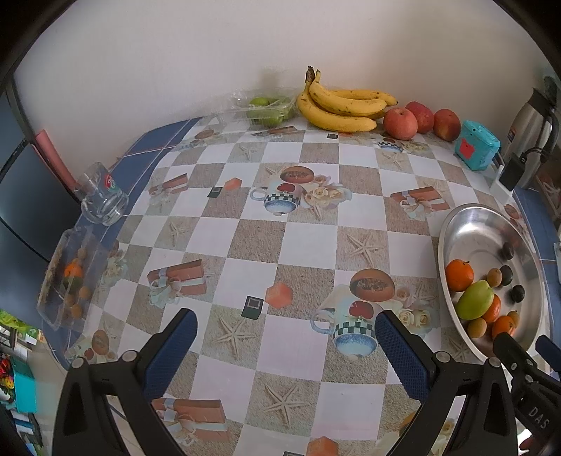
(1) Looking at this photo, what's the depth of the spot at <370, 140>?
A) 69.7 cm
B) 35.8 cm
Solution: B
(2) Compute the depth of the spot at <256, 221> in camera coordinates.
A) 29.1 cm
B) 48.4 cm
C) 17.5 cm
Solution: A
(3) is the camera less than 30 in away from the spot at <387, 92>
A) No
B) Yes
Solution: B
